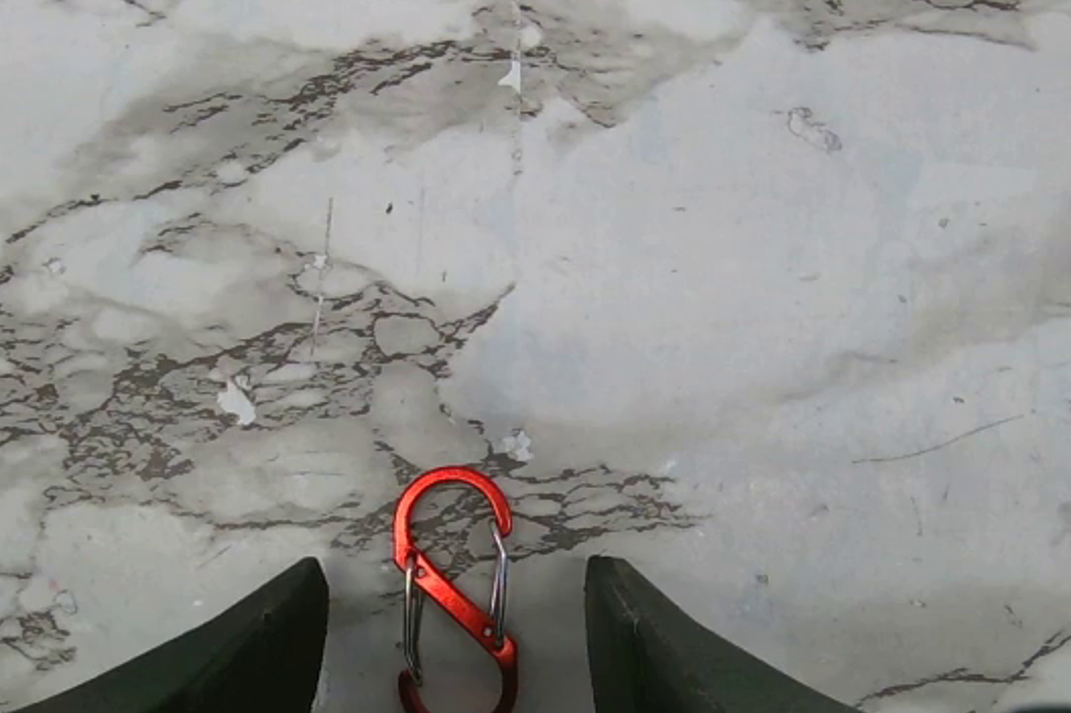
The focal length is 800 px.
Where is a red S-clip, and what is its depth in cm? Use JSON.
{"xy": [427, 579], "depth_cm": 15.2}
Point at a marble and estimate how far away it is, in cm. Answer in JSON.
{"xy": [752, 269], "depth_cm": 15.8}
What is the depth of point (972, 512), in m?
0.155
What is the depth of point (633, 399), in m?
0.156
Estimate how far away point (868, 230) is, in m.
0.159
